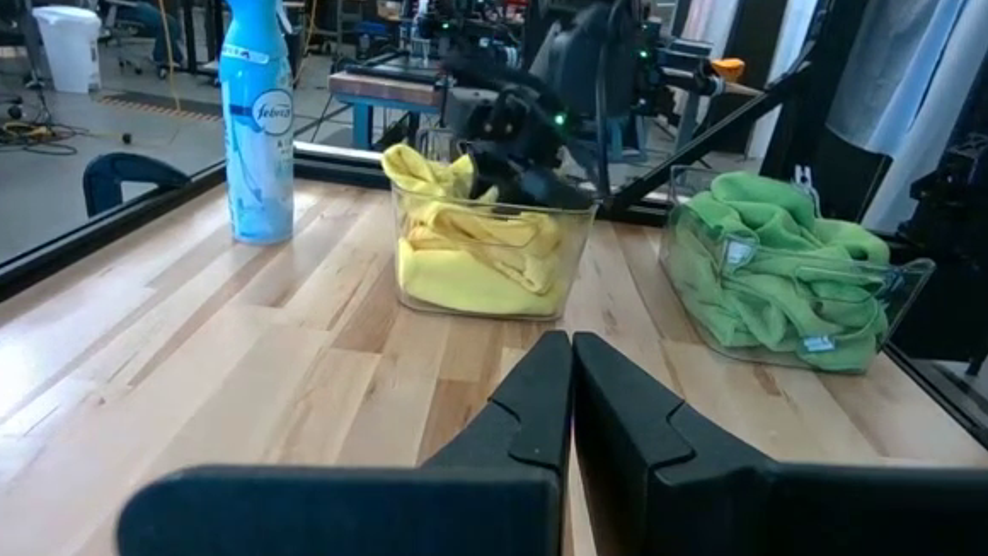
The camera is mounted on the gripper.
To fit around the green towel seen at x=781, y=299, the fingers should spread 0.187 m.
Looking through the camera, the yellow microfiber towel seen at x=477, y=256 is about 0.438 m away.
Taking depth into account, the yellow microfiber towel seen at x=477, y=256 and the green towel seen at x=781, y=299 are 0.261 m apart.
